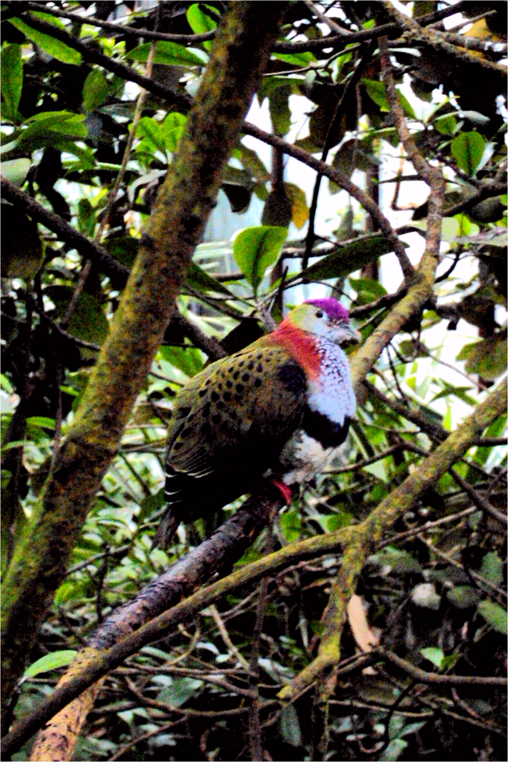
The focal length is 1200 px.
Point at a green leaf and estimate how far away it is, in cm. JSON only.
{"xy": [349, 257], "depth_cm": 88.3}
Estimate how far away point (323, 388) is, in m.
0.814
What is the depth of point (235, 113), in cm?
55.3
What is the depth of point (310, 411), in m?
0.813
